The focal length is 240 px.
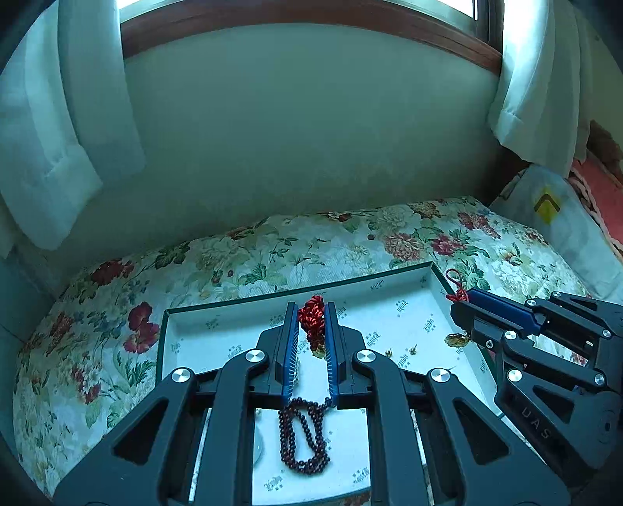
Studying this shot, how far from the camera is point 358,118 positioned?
39.1 centimetres

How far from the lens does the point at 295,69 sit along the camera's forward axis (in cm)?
30.4

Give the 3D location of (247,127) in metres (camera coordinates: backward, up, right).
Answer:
(-0.350, 0.204, -0.105)

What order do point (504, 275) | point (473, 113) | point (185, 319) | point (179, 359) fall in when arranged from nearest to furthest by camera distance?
point (179, 359) < point (185, 319) < point (504, 275) < point (473, 113)

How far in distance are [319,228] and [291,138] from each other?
6.59 inches

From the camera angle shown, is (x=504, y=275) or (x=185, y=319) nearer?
(x=185, y=319)

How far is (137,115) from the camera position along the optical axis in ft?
0.867

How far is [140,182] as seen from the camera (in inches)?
13.27

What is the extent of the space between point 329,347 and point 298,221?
32.6 cm

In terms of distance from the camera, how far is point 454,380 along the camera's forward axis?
0.061 m

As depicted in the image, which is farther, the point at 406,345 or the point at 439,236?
the point at 439,236

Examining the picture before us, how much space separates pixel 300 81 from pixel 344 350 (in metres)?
0.393

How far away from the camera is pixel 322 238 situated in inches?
14.48

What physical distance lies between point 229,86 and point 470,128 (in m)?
0.565

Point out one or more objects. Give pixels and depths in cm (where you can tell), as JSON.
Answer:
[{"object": "white pillow", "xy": [552, 217]}, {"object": "floral bedspread", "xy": [272, 249], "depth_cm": 35.3}, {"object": "pale green wall", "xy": [304, 129], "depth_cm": 38.0}, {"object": "red knotted cord", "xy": [312, 318]}, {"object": "tray", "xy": [218, 323], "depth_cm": 25.7}]

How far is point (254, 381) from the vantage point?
70mm

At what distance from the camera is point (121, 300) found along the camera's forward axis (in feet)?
0.977

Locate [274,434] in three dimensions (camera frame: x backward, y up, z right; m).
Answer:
(-0.172, -0.169, -0.033)
